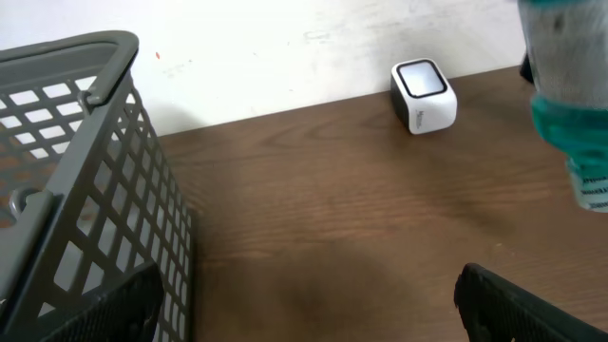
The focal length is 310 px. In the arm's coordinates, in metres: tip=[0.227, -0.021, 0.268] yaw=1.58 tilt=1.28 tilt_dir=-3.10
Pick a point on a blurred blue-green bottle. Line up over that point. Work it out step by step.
Blurred blue-green bottle: pixel (570, 104)
Where the gripper would land: below the image
Error right in the image ≈ 0.143 m
Error up in the image ≈ 0.099 m
Image right, in the arm's axes = (cos(yaw), sin(yaw)) = (cos(1.58), sin(1.58)) = (-0.009, 1.000)
Image up, in the arm's axes = (-sin(yaw), cos(yaw)) = (-1.000, -0.009)
Move = error right × image right + error up × image up = 0.143 × (-0.009, 1.000) + 0.099 × (-1.000, -0.009) = (-0.100, 0.142) m
Target = tip + move = (0.227, -0.021) + (-0.100, 0.142) = (0.127, 0.121) m
Length of the move = √((-0.100)² + 0.142²) = 0.174 m
Lined up before the move (within 0.02 m)? 0.174 ≥ 0.02, so no
